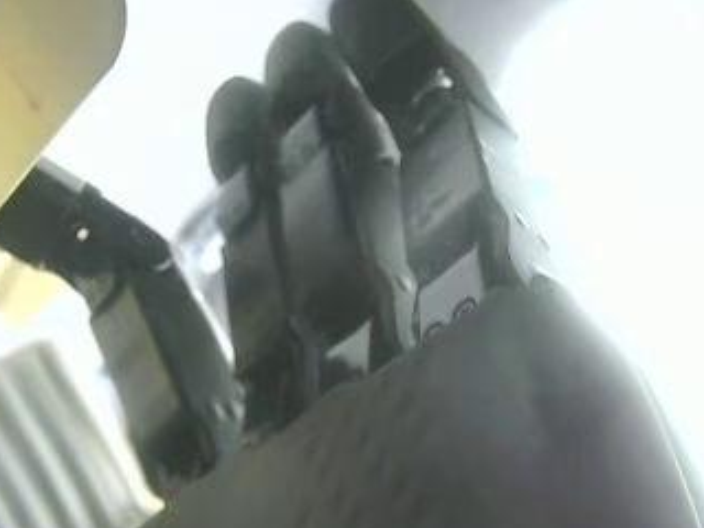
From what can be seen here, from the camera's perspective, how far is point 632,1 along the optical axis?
34.6 cm

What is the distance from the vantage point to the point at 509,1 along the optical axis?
1.232 ft

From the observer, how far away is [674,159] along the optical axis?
37.1 cm

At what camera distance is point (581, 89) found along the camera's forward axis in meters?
0.38

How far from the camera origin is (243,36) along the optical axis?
0.30m

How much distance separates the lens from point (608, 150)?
38.6 cm
